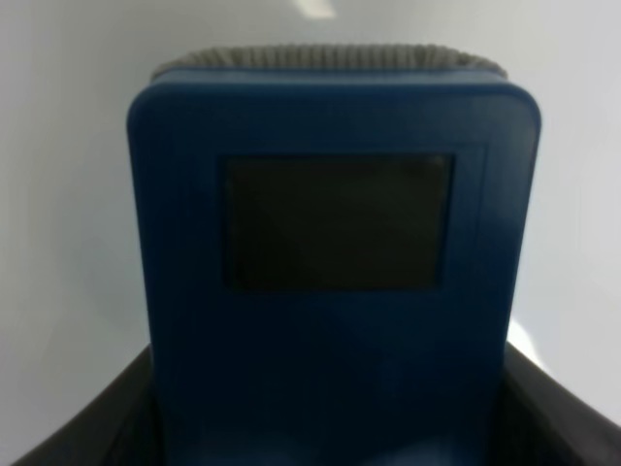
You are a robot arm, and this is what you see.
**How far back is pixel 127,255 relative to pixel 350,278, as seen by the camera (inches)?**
It's 4 inches deeper.

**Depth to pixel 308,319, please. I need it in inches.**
Roughly 3 inches from the viewpoint.

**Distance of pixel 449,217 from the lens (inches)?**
Close to 3 inches.

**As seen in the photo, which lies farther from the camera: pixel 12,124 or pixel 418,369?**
Pixel 12,124 lies farther out.

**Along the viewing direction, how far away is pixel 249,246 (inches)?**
The depth is 3 inches.

